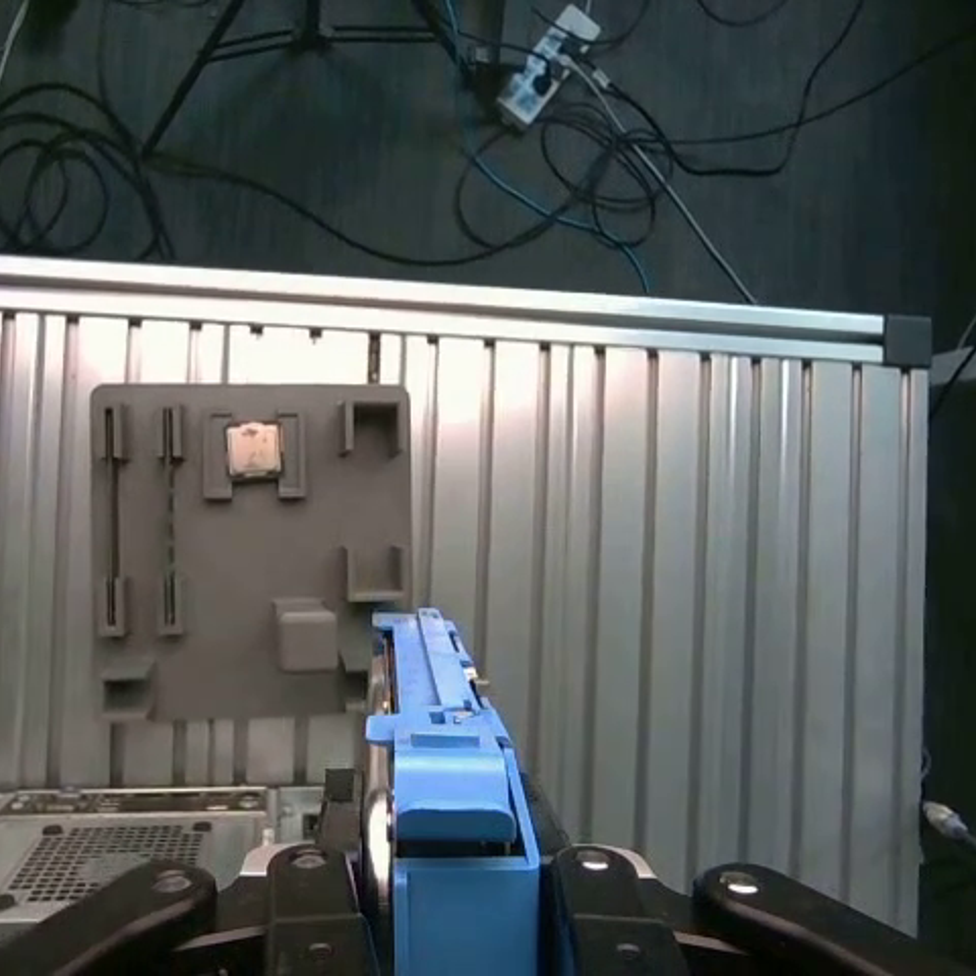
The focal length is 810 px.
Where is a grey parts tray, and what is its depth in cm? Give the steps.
Pixel: (249, 503)
Edge pixels: (250, 387), (255, 716)
Size in the image = sqrt((255 - 250)^2 + (716 - 387)^2) = 329 px
True size ≈ 21.6 cm
Depth = focal length * true size / size in the image = 810 * 21.6 / 329 = 53.2 cm
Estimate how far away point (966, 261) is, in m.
1.550
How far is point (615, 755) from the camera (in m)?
0.561
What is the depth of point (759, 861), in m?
0.575
